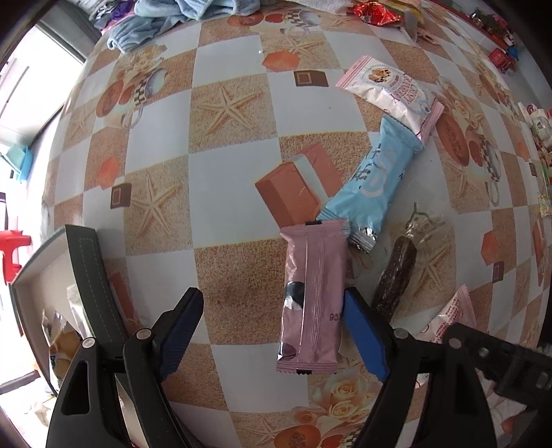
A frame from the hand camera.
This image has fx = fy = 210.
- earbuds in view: no
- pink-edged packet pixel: x=393, y=93
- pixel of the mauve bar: x=312, y=296
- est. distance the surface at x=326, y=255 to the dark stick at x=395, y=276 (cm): 5
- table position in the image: x=155, y=145
